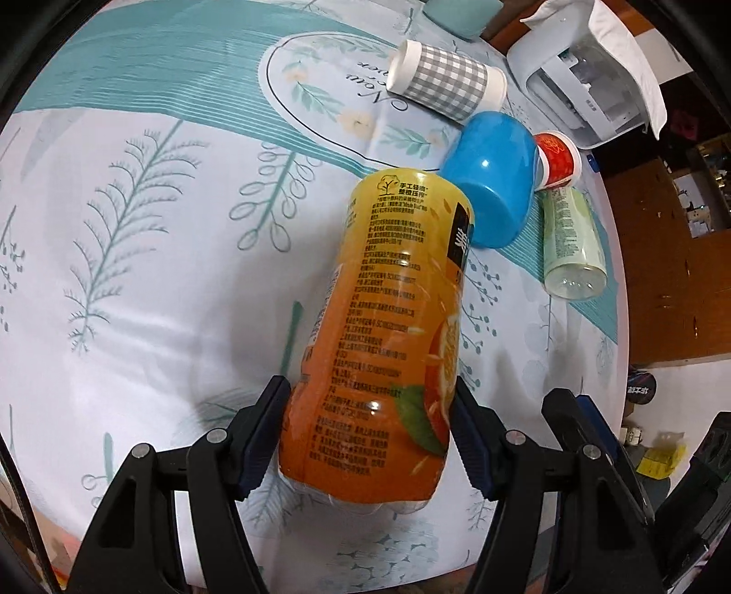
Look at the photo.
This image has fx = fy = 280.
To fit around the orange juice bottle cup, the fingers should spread 5.1 centimetres.
